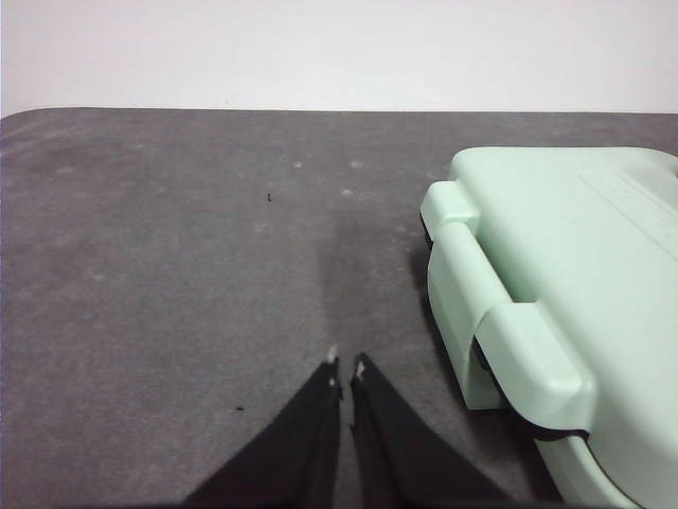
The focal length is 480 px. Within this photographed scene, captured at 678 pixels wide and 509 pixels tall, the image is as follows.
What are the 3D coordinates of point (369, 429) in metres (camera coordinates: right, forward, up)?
(0.004, 0.093, -0.034)

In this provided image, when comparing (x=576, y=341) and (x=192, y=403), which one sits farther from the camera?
(x=192, y=403)

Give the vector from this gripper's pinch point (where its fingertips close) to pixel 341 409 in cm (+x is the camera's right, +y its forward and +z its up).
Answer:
(-0.4, 13.2, -5.2)

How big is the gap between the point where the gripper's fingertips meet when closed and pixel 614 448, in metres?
0.10

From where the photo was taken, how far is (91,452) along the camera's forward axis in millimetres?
230

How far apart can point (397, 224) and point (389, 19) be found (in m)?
0.36

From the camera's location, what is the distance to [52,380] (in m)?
0.27

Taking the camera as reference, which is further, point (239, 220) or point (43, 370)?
point (239, 220)

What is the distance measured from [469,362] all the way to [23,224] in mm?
374

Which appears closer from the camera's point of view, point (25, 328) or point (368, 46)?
point (25, 328)

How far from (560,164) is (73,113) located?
0.61m

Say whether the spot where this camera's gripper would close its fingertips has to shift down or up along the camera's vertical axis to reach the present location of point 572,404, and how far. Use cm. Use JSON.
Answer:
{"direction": "down", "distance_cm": 2.3}

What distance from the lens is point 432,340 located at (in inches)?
11.83

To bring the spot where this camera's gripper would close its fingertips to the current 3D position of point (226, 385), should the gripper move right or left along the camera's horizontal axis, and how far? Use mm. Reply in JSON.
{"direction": "left", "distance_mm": 68}

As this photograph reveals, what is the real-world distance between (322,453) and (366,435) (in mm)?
12

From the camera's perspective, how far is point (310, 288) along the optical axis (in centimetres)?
34.1

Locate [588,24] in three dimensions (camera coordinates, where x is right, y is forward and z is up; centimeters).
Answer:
(33.4, 66.8, 31.8)

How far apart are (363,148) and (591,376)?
441 mm

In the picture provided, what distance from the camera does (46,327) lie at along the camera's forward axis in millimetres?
300

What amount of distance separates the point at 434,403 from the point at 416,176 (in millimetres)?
299

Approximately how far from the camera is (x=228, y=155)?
53.7cm

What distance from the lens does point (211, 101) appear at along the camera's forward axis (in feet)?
2.21

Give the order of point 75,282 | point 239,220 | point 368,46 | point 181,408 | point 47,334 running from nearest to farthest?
point 181,408, point 47,334, point 75,282, point 239,220, point 368,46

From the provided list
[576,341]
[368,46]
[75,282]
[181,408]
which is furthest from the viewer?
[368,46]

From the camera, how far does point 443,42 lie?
0.66 m

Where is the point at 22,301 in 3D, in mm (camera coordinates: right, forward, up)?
(-214, 319, -31)

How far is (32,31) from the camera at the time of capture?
603mm
